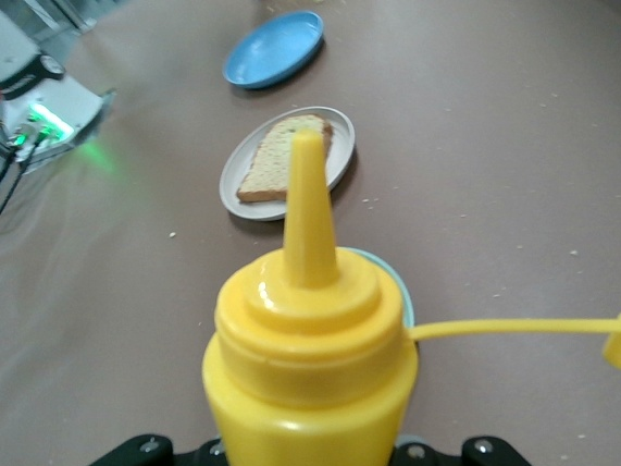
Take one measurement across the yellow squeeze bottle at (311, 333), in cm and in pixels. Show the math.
Actual span ≈ 4.8 cm
Endpoints: (215, 311), (417, 359)
Span in the image = sqrt((417 - 215)^2 + (359 - 311)^2) = 208 px
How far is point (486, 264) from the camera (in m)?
0.401
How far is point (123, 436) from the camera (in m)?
0.448
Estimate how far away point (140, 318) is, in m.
0.538
